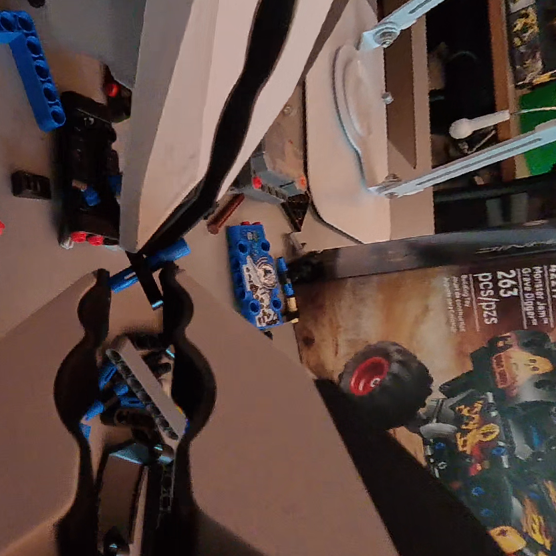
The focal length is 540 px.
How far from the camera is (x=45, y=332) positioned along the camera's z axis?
0.10 m

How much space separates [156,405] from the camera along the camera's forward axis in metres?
0.21

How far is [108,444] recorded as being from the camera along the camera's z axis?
0.20 meters

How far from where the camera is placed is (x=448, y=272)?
1.018 feet

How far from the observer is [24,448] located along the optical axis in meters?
0.07

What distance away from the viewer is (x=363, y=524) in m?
0.07

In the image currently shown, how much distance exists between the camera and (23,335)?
9.5cm

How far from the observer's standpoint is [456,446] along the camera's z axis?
32.9cm
